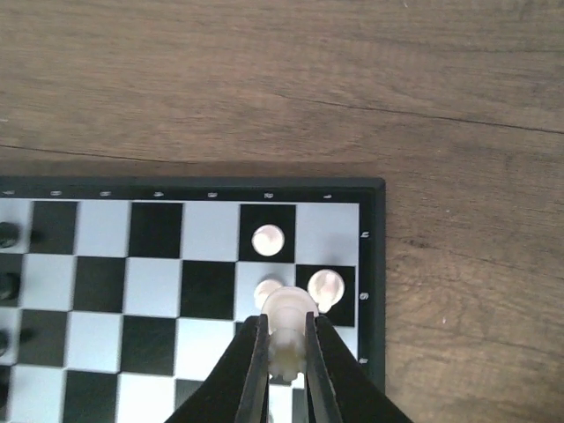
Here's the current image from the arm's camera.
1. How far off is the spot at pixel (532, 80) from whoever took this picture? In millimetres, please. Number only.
194
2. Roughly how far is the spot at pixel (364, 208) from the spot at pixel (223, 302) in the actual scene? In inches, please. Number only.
3.6
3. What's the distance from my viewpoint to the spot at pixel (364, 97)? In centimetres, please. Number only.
20.4
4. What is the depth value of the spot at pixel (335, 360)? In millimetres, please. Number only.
65
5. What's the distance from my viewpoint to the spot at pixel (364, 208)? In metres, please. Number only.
0.182
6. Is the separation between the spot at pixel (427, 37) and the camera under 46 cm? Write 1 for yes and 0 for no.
1
